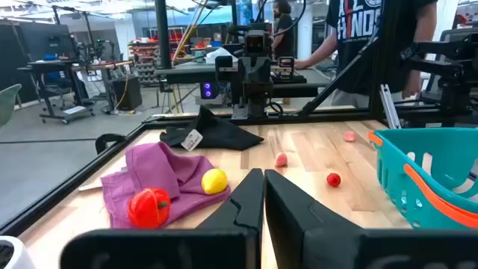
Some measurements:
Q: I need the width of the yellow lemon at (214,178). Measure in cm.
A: 4.2 cm
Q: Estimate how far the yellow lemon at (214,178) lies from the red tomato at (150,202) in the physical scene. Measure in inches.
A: 4.4 in
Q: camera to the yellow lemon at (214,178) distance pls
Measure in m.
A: 0.407 m
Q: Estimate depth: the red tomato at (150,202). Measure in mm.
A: 334 mm
